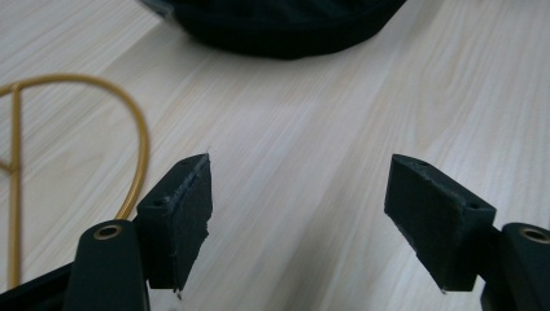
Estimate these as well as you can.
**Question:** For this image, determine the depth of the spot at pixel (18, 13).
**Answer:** 24.4 cm

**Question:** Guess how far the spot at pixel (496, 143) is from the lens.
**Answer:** 16.7 cm

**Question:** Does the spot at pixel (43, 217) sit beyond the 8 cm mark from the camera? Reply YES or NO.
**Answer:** YES

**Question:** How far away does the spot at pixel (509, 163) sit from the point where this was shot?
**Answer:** 16.0 cm

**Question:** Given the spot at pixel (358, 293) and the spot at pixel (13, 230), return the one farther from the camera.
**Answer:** the spot at pixel (13, 230)

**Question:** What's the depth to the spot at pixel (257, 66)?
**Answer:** 20.3 cm

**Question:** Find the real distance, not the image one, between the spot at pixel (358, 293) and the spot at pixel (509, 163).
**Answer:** 11.6 cm

